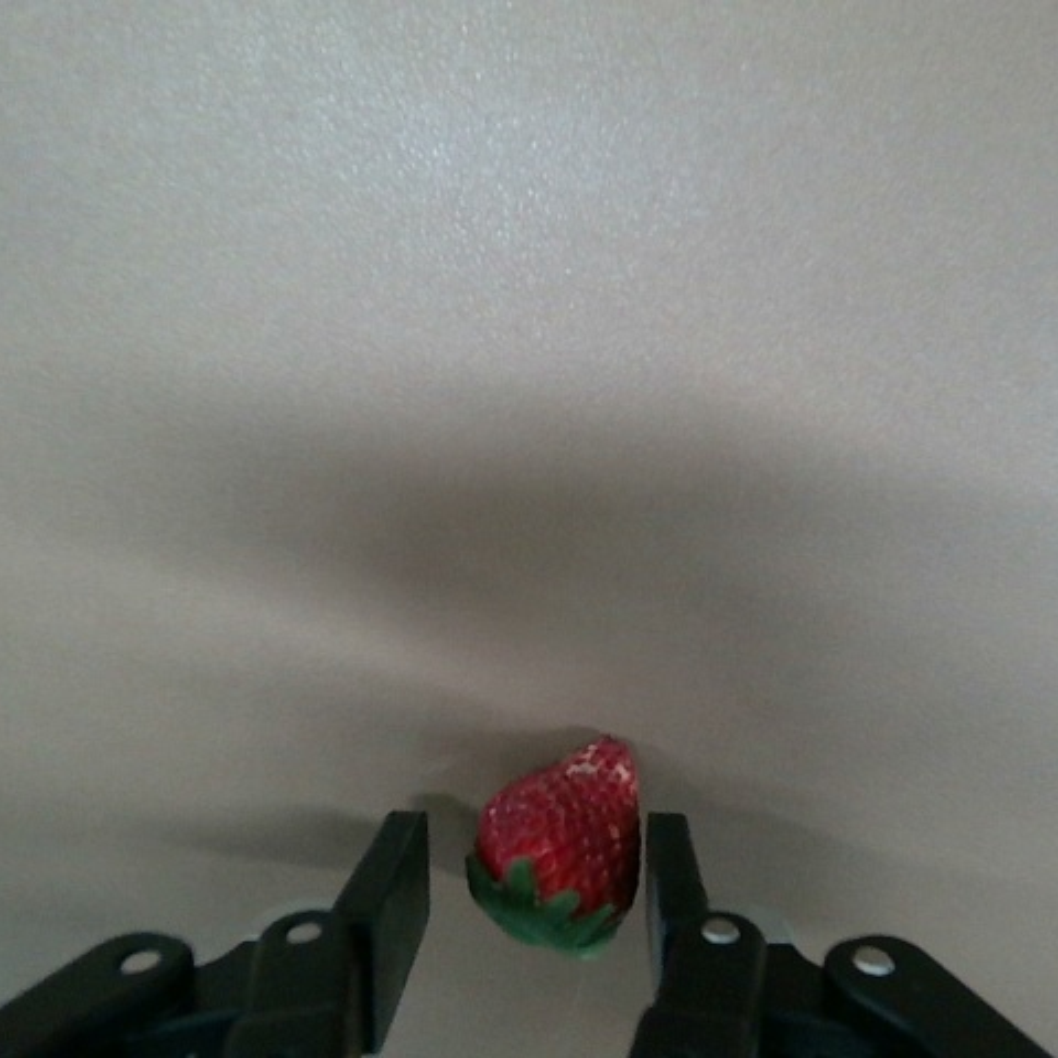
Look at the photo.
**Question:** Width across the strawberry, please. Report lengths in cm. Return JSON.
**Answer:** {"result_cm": 2.9}

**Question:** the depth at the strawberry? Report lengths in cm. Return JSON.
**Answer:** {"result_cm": 14.0}

